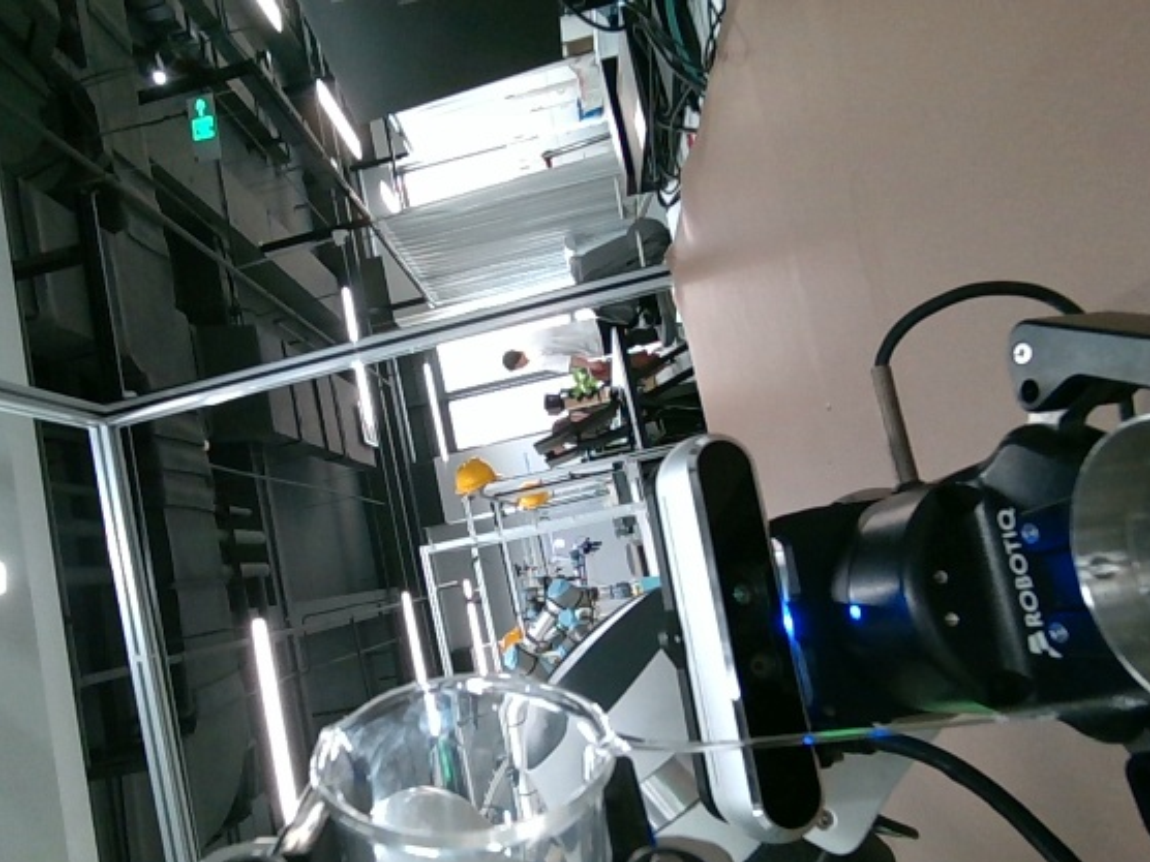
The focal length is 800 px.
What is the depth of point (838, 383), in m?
0.675
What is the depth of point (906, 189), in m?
0.469
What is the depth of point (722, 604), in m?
0.254
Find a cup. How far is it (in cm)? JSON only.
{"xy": [460, 786], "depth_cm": 15.9}
